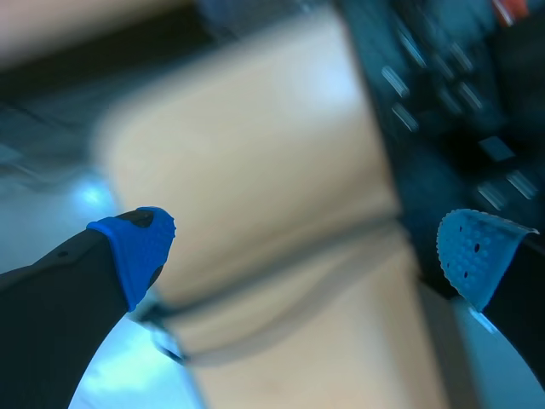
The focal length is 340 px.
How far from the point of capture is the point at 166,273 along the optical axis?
0.304 metres

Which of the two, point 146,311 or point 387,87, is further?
point 146,311

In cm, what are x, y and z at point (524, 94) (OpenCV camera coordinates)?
(16.7, -7.9, 22.3)

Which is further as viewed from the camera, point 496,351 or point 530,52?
point 496,351

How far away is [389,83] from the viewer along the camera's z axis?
11.39 inches

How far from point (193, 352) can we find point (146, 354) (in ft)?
0.604

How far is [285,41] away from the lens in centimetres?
28.9

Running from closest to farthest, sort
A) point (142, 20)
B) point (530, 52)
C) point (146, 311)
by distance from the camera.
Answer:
point (530, 52) < point (142, 20) < point (146, 311)

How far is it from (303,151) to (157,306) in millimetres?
200

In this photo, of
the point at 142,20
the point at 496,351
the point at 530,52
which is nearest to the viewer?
the point at 530,52

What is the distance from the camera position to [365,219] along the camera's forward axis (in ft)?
1.031

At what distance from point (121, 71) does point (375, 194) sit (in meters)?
0.255

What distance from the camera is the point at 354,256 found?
12.47 inches

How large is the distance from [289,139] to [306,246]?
99mm

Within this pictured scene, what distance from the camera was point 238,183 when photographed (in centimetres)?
30.1

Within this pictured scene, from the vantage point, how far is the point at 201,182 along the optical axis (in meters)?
0.298

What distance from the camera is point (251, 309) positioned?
315 millimetres

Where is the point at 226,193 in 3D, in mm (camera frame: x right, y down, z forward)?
(-44, -16, 301)

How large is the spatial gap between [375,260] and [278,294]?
9.9 cm

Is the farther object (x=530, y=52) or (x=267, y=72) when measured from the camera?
(x=267, y=72)

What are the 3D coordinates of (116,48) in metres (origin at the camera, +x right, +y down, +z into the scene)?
(-0.141, -0.144, 0.293)

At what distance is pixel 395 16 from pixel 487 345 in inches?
10.98

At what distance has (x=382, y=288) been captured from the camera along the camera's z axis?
32.3cm
